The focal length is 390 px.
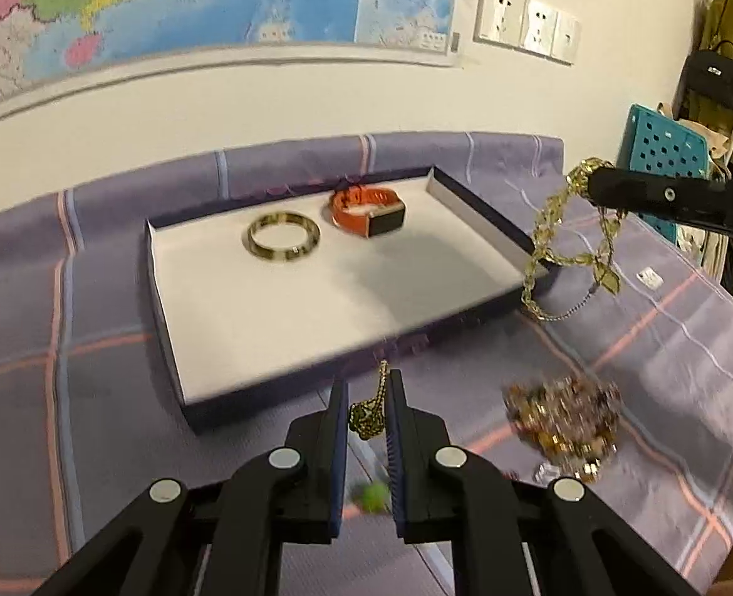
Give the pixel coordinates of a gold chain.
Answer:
[544, 249]

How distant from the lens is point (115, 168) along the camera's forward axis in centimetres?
31.0

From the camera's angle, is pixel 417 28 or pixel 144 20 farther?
pixel 417 28

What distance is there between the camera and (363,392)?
0.224 metres

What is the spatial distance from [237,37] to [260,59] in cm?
3.6

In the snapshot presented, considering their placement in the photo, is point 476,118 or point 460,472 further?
point 476,118

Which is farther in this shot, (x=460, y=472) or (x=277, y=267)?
(x=277, y=267)

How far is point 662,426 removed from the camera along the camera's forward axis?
211 mm

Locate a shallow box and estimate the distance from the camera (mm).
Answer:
(237,321), 249 mm

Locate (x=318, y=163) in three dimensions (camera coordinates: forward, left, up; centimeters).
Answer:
(40.7, 5.3, 14.9)

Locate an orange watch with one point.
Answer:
(369, 211)

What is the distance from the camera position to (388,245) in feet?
1.084

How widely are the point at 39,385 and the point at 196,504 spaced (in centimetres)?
20.8

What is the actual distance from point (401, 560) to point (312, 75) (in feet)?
1.391

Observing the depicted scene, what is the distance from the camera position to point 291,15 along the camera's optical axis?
0.989 ft

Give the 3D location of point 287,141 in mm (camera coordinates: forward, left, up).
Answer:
(391, 86, 172)

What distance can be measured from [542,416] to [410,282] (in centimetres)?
14.4

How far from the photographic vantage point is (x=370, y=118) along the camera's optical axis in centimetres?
42.6

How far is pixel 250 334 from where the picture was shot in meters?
0.242

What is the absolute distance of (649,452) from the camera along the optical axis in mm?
196

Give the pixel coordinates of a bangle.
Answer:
[282,236]

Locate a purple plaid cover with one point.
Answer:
[17,359]
